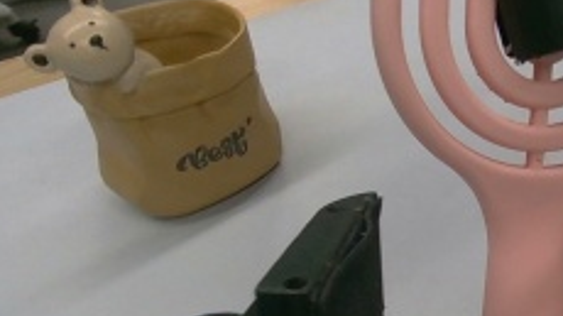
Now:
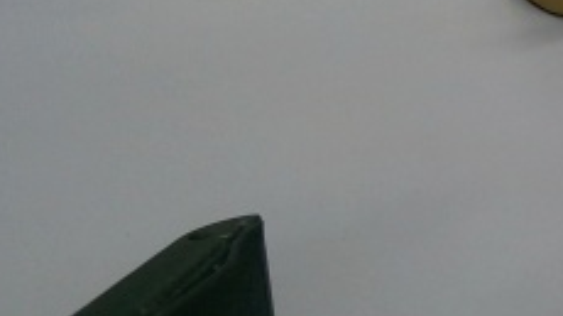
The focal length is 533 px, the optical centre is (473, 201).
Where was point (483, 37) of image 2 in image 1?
[31, 287]
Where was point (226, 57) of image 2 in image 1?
out of view
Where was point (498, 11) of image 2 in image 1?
[82, 226]
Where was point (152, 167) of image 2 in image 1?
out of view
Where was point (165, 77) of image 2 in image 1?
out of view
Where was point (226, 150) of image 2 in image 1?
out of view
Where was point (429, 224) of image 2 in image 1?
out of view
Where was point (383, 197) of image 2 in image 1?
out of view
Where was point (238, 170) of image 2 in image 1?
out of view
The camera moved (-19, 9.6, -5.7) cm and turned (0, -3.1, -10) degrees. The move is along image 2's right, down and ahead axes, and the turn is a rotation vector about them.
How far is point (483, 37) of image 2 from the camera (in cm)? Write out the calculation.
In image 1: (31, 287)
Lens distortion: small
With the camera's turn undone = (31, 287) rotated by (0, 3.1, 10) degrees = (70, 211)
Parallax in x = 70 - 483 = -413 px
Pixels from centre = 70 - 473 = -403 px
Depth = (focal length * move right - pixels from centre * move ahead) / parallax = (533 * (-19) - (-403) * (-5.7)) / (-413) = (-10127 - 2297.1) / (-413) = -12424.1 / (-413) = 30.1 cm
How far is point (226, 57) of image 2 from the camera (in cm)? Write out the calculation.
In image 1: out of view, so can't triangulate
Depth by eye ~ 25.8 cm
